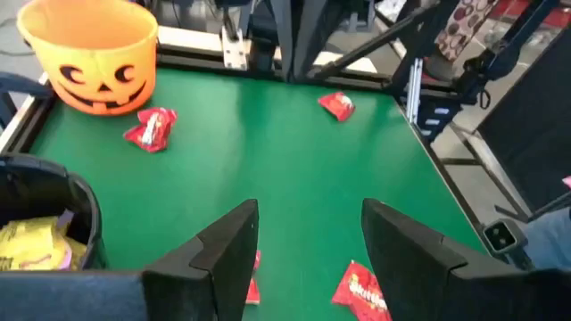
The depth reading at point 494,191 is 198.0cm.
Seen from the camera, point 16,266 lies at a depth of 25.1cm.
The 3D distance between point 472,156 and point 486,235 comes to 200.6cm.
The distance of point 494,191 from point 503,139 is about 42.4cm.
